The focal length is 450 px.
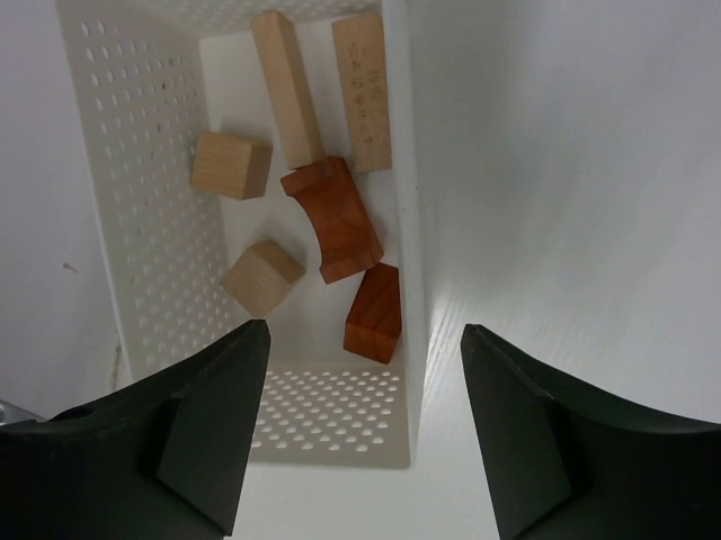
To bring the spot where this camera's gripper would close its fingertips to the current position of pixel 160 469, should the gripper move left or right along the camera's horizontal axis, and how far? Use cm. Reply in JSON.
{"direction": "left", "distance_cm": 3.4}

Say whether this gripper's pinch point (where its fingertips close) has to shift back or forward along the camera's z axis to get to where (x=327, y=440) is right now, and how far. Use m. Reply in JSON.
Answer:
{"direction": "forward", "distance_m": 0.055}

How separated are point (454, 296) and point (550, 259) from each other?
5.5 cm

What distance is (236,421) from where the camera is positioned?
0.122m

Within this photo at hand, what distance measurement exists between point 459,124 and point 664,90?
0.324 feet

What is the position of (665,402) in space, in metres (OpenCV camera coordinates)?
(0.166, 0.071, 0.246)

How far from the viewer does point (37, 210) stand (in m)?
0.283

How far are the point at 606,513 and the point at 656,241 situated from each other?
20.7cm

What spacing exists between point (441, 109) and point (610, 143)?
0.087 metres

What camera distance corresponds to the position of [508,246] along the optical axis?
242 millimetres

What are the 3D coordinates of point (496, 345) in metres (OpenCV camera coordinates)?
(0.035, 0.019, 0.122)

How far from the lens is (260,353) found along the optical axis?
150 millimetres

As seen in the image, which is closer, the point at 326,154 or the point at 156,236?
the point at 156,236

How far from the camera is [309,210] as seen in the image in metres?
0.239

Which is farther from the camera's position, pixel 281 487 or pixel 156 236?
pixel 281 487

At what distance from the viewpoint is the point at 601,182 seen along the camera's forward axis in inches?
8.94

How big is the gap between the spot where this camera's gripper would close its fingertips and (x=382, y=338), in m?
0.098

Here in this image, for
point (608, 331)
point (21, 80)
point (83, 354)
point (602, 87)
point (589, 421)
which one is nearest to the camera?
point (589, 421)

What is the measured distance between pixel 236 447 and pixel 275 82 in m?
0.181

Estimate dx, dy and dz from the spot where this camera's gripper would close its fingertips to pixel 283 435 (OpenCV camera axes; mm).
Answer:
(-38, 54, 60)

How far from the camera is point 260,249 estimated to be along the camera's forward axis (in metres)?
0.249

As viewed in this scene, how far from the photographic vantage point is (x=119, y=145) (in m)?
0.194

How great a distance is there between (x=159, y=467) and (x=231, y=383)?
41 millimetres

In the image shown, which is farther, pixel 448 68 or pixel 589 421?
pixel 448 68

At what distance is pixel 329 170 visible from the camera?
23.1cm

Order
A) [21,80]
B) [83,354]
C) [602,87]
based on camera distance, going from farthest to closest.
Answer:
[83,354], [21,80], [602,87]

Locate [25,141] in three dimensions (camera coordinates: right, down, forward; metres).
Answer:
(-0.214, -0.084, 0.273)
